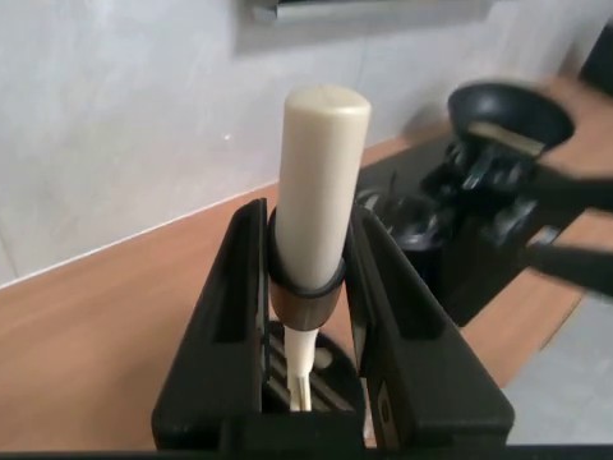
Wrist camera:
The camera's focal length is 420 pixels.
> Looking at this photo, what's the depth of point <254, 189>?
91.0 cm
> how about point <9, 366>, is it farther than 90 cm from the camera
No
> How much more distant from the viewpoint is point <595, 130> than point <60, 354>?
89.0 cm
